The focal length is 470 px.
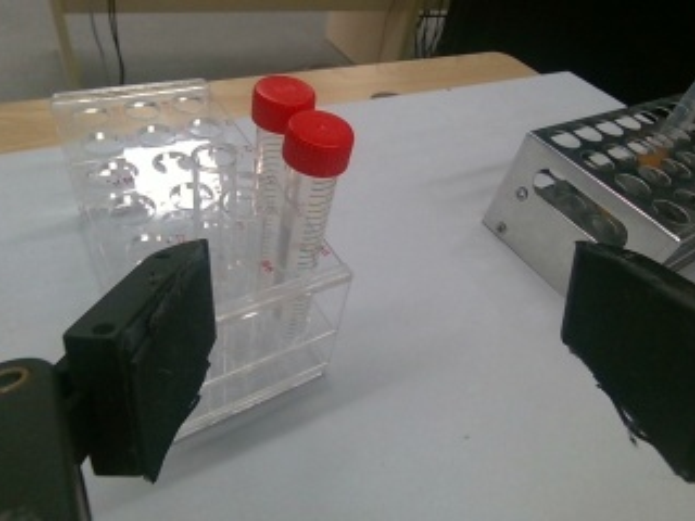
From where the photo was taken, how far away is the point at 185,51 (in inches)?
75.28

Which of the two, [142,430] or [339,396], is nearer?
[142,430]

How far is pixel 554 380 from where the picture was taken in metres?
0.249

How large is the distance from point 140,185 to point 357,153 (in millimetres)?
201

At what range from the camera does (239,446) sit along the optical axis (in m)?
0.195

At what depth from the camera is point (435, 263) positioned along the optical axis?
295 millimetres

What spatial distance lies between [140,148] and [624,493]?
0.268 meters

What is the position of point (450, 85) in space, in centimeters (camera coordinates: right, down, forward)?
(11.5, -19.6, 52.7)

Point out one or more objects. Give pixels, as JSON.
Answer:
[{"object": "clear plastic rack", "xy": [248, 285]}]

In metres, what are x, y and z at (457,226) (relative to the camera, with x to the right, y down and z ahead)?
(0.075, -0.023, 0.324)

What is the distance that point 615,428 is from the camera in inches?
9.27

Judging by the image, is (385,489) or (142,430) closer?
(142,430)

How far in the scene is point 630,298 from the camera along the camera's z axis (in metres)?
0.083

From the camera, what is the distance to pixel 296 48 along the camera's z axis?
2118 mm

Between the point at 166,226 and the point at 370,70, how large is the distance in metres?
0.404

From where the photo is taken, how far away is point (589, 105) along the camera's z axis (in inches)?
20.05

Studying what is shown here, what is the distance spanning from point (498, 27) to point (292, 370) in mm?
1408

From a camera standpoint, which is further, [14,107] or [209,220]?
[14,107]
